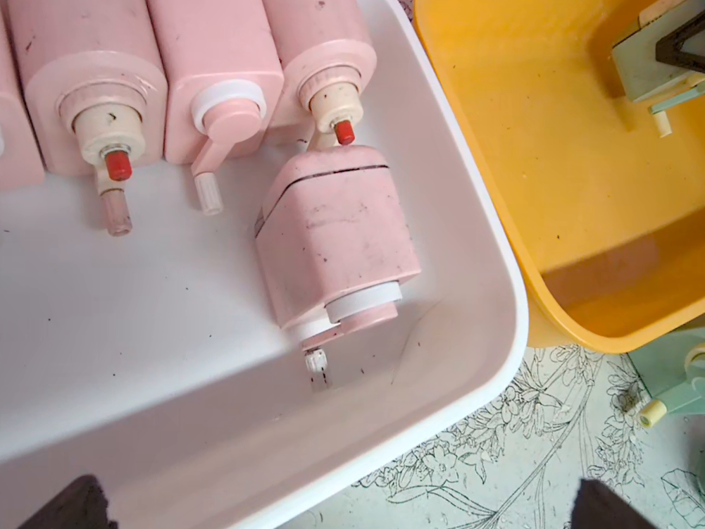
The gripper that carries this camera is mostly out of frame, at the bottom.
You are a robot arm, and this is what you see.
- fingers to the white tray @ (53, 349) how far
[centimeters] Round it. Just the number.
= 18
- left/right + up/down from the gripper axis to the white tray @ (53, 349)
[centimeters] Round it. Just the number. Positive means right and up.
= -13, -5
